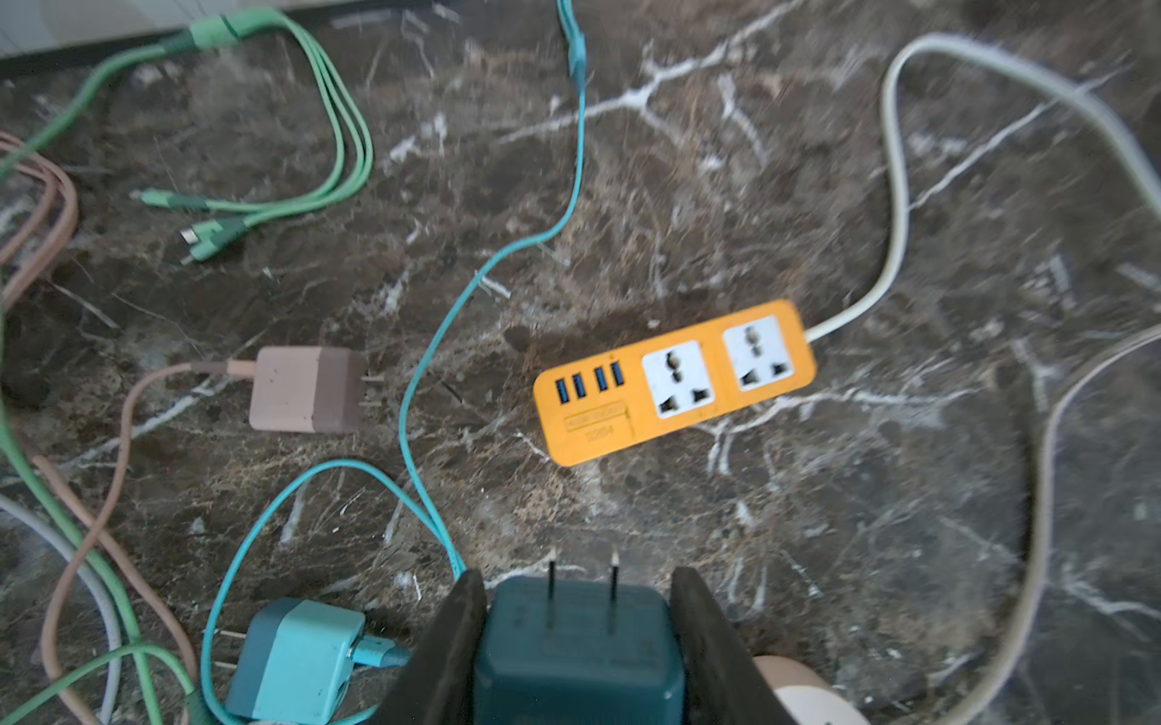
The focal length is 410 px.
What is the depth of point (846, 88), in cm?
30.3
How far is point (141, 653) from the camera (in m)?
0.203
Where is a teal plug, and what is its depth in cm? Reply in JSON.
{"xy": [304, 647], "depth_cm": 18.9}
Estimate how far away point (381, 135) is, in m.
0.259
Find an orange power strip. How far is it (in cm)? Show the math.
Position in the image: (687, 376)
Opposite edges: (542, 423), (805, 339)
Size in pixels = sqrt((805 - 542)^2 + (423 - 339)^2) = 276 px
Physical size ≈ 15.8 cm
Distance = focal length * physical size / size in pixels = 410 * 15.8 / 276 = 23.5 cm
